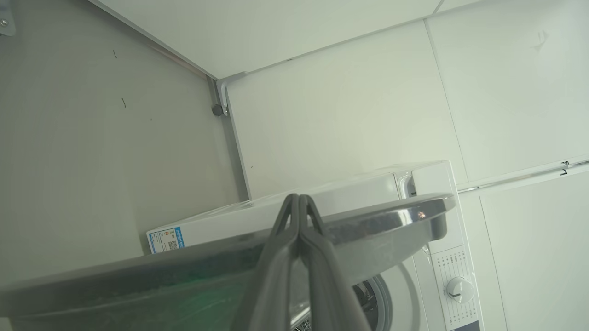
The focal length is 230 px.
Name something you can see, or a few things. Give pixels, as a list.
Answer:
- control knob [459,289]

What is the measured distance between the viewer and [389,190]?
1.237 ft

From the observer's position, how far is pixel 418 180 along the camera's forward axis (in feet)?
1.39

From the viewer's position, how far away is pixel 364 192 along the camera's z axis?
385 mm
